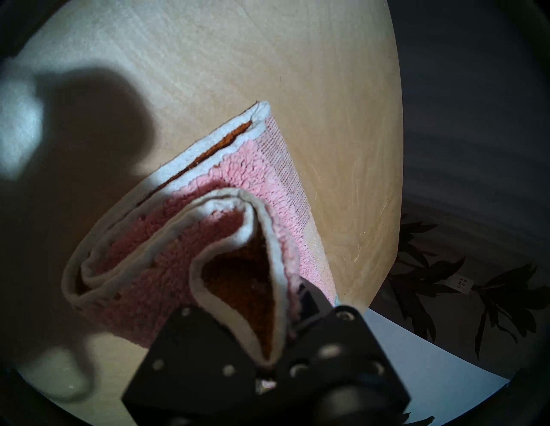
Which is the more faraway one, the point at (346, 177) or the point at (104, 349)? the point at (346, 177)
Depth to the point at (243, 259), please. 9.8 cm
Can you tell how far the point at (182, 237) is from the camera? 8.7 cm
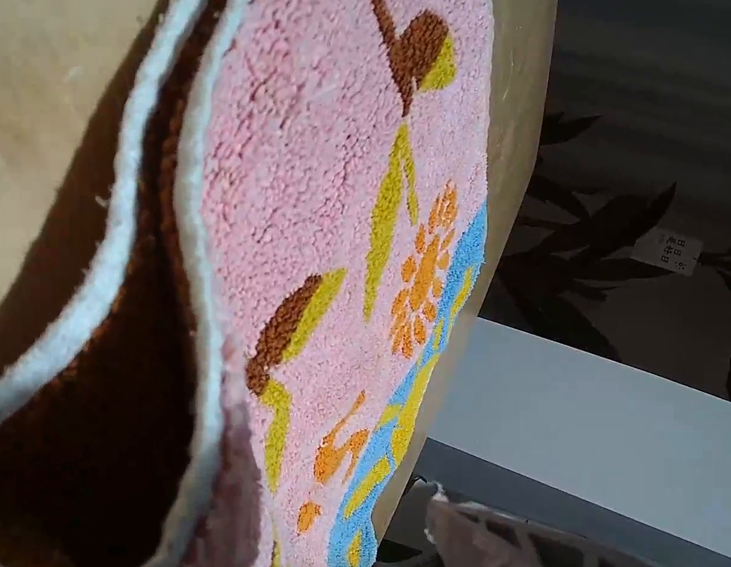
Which is the more faraway one, the point at (571, 41) or the point at (45, 321)? the point at (571, 41)
Depth to the point at (519, 268), please. 135.5 cm
Can you tell how far the point at (354, 347) is from the camera? 23.2 cm
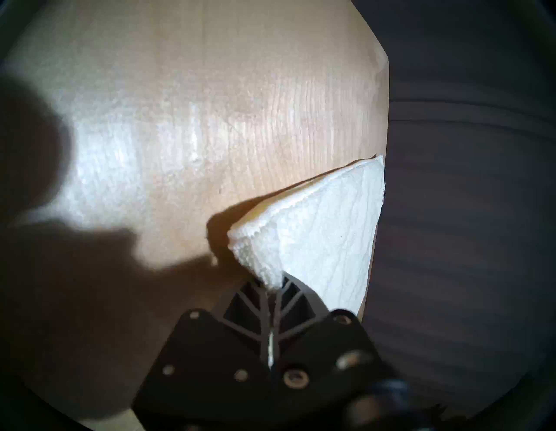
Which is the more faraway one, the point at (437, 234) or the point at (210, 335)? the point at (437, 234)
Depth to the point at (435, 276), please. 88.7 cm
Can you tell how far the point at (171, 192) is from the camera? 7.7 cm
